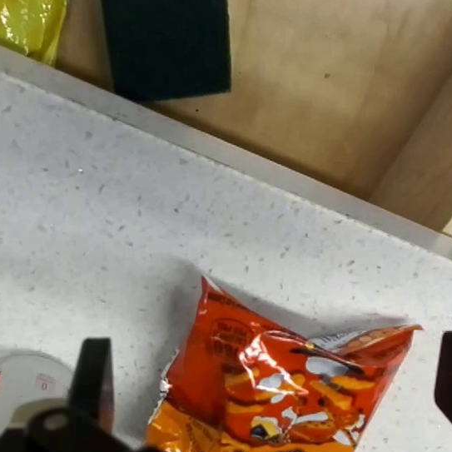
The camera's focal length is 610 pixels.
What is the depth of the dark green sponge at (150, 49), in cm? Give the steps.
True size ≈ 6.9 cm
Edges: (107, 49), (229, 49)
Apparent size = 229 − 107 = 122 px
Depth = focal length × true size ÷ apparent size = 610 × 6.9 ÷ 122 = 34.5 cm
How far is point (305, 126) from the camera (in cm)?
38.8
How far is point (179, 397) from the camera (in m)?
0.272
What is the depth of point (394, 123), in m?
0.389
